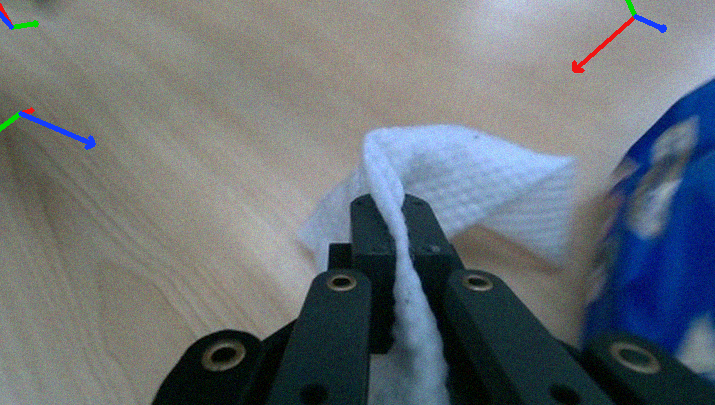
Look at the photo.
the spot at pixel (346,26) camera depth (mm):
235
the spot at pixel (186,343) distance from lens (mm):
119
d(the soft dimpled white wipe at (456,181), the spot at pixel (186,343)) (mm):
100
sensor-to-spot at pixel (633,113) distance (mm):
185
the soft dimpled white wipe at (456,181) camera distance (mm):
107
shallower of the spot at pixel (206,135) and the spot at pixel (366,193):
spot at pixel (366,193)
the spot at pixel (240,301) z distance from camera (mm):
127
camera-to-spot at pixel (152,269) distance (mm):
134
